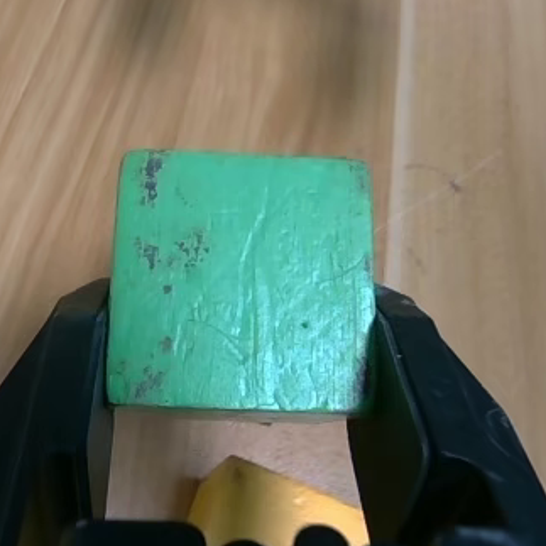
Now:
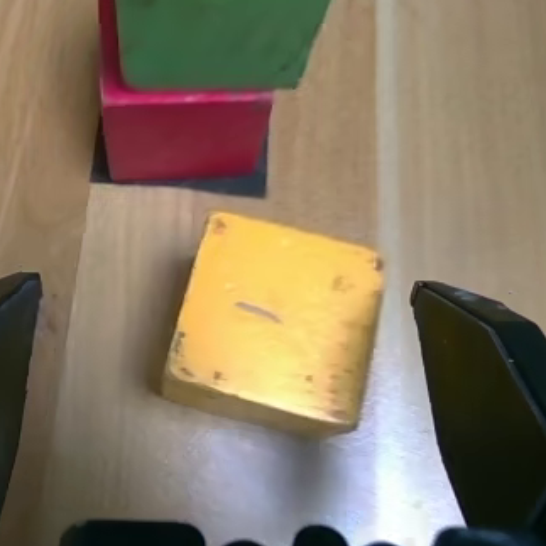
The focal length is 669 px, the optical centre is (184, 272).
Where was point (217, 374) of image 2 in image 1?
out of view
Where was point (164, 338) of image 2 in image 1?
out of view
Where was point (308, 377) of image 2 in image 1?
out of view
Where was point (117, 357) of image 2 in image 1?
out of view
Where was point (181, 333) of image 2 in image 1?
out of view
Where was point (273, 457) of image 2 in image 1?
out of view
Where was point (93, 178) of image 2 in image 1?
hidden
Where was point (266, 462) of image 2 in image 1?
out of view
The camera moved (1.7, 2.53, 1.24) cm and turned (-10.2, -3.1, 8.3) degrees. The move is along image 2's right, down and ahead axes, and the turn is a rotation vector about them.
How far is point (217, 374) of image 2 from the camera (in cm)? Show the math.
In image 1: out of view, so can't triangulate
Depth by eye ≈ 13.1 cm
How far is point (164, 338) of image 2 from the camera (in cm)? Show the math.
In image 1: out of view, so can't triangulate
Depth by eye ≈ 17.1 cm
